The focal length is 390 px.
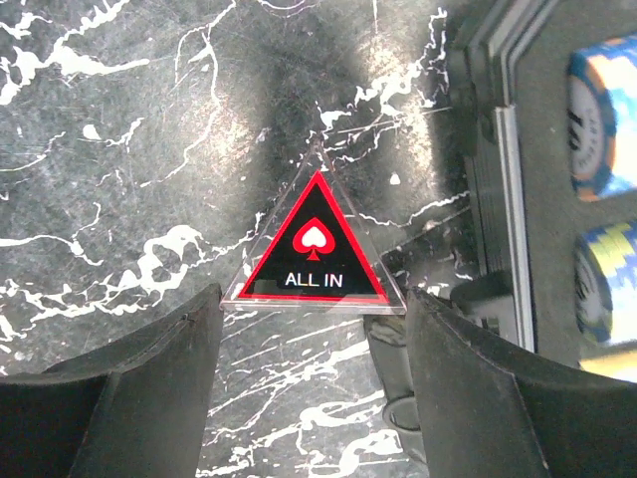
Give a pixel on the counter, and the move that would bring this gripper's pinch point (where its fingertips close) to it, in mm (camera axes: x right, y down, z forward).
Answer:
(100,111), offset (-86, -72, 5)

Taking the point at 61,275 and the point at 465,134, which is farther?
the point at 61,275

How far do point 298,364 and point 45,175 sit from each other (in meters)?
0.150

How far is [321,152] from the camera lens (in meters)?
0.158

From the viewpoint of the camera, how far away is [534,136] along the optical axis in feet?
0.338

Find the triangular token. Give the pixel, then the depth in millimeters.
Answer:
[314,249], 135 millimeters

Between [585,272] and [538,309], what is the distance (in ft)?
0.060

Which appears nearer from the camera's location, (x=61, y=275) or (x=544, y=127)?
(x=544, y=127)

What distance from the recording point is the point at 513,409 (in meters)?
0.062

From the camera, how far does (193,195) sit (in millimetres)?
169

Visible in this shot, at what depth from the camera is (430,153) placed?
0.158 m

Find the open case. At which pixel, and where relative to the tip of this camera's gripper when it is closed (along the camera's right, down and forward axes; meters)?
(496, 159), offset (0.052, -0.043, -0.039)

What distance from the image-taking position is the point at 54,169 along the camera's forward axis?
165mm

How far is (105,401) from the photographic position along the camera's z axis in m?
0.060

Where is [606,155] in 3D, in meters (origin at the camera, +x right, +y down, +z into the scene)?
(0.068, -0.021, 0.092)

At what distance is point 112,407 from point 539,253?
11.7 cm

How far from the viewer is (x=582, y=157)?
101 millimetres

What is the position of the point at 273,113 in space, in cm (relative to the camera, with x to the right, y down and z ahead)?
(-1.8, -5.1, 15.2)

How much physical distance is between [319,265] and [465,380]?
66mm

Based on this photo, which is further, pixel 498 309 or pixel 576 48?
pixel 498 309
